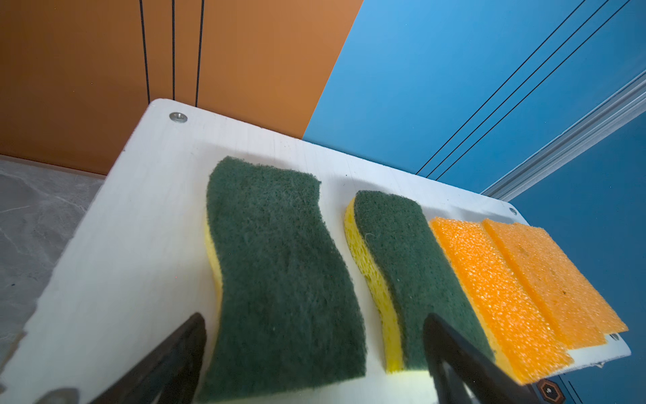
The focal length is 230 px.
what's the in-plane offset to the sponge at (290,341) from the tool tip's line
The move is 0.9 centimetres to the left and 0.3 centimetres down.

